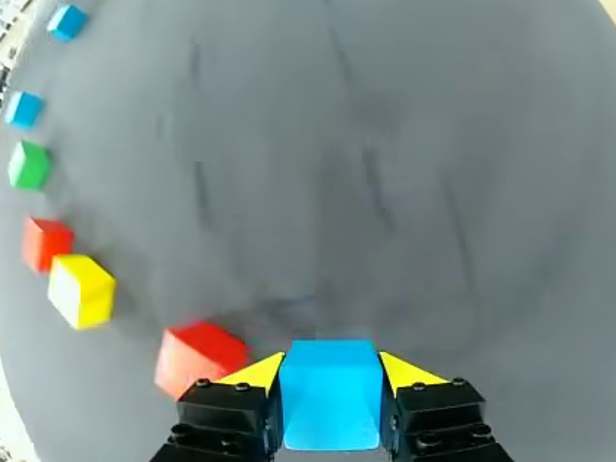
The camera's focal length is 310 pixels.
[request] In terms of depth, which comes first from the camera: the light blue cube at (330, 393) or the spot at (426, 418)? Format: JSON
[reply] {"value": "spot at (426, 418)"}
[request] Give me the depth of the spot at (151, 135). (in centimeters) Format: JSON
[reply] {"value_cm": 16.4}
[request] depth from camera for the spot at (248, 126)
(in centimeters) Format: JSON
[reply] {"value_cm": 14.9}
[request] Distance of the spot at (368, 144) from the lens in centimeters? Format: JSON
[reply] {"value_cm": 13.5}
[request] How far does the spot at (275, 236) lie from the point of view of this shot in centimeters? Format: JSON
[reply] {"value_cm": 14.3}
[request] distance camera the spot at (335, 77)
(in centimeters) Format: JSON
[reply] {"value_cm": 14.0}
